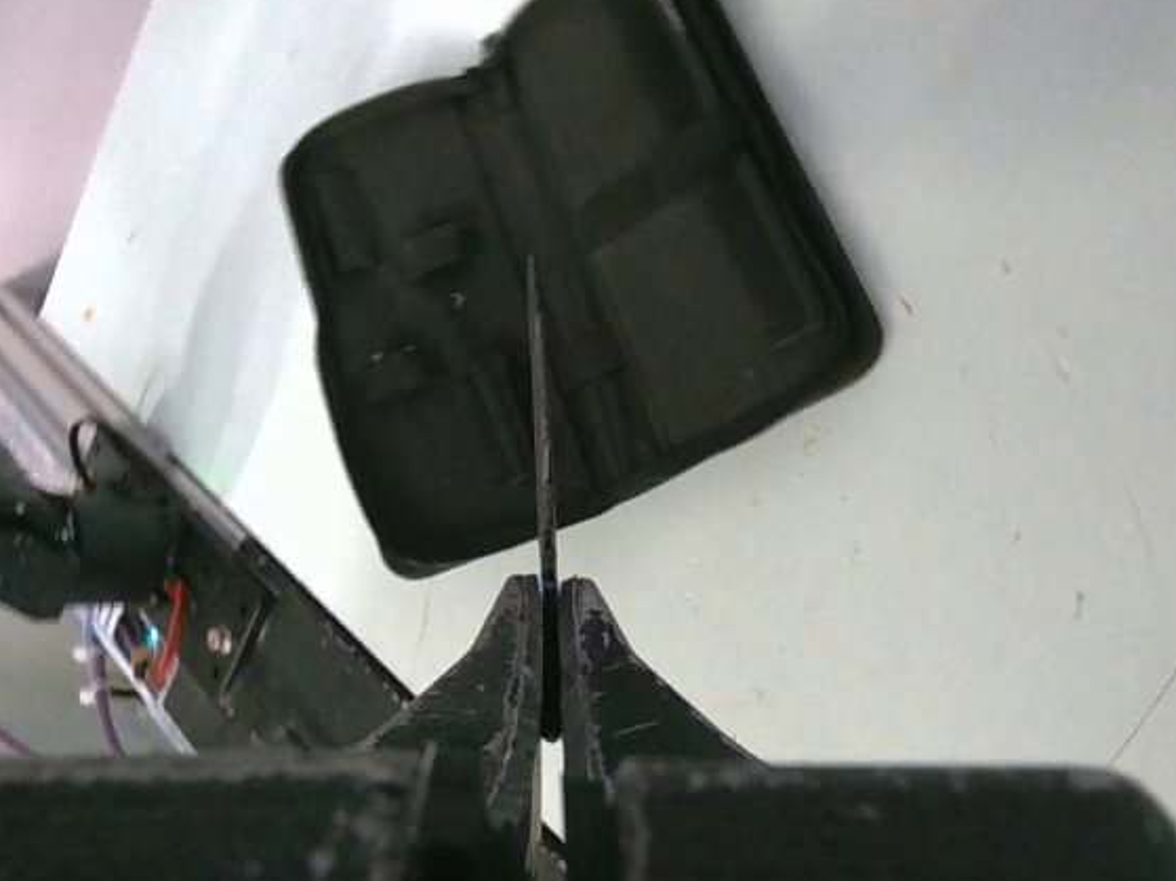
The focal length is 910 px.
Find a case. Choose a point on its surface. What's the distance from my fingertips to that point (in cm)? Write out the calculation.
Where the fingertips would meet: pixel (555, 598), depth ≈ 14.9 cm
Case: pixel (627, 219), depth ≈ 35.9 cm
Forward = object depth - fingertip depth = 35.9 - 14.9 = 21.0 cm
Right of the fingertips ≈ 2.8 cm
Down from the fingertips ≈ -12.6 cm
Distance = sqrt(forward^2 + right^2 + down^2) = sqrt(21.0^2 + 2.8^2 + (-12.6)^2) = 24.6 cm
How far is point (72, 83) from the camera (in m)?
0.643
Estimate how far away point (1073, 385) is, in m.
0.274
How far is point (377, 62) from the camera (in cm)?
46.3
